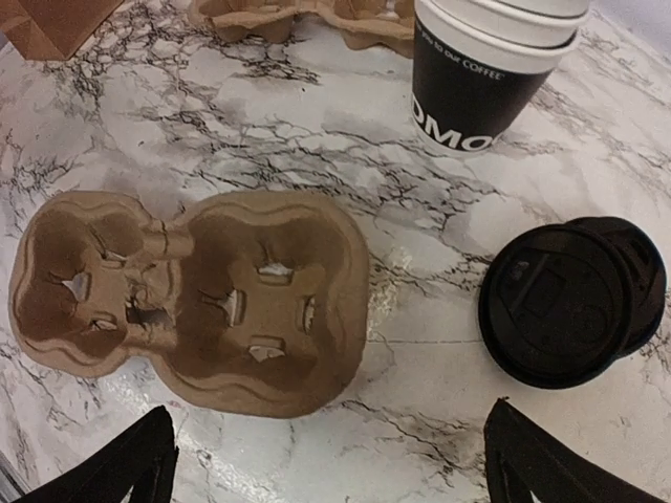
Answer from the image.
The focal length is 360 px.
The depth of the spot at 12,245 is 22.7 cm.
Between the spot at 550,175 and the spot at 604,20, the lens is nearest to the spot at 550,175.
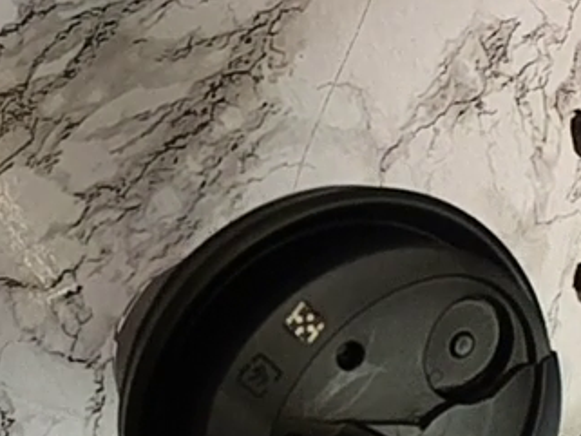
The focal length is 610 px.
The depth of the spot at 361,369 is 9.3 cm.
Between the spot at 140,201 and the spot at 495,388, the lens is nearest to the spot at 495,388.
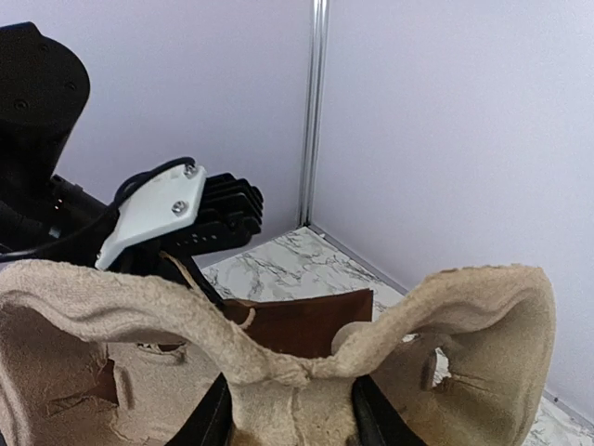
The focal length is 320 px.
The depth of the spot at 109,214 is 15.8 cm.
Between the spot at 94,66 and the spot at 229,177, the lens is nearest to the spot at 229,177.
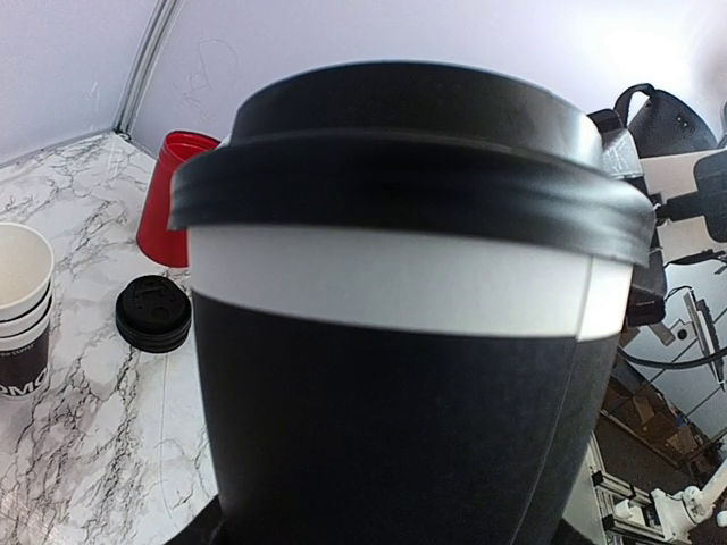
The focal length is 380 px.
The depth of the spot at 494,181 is 3.5 cm.
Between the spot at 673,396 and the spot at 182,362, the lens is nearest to the spot at 182,362.
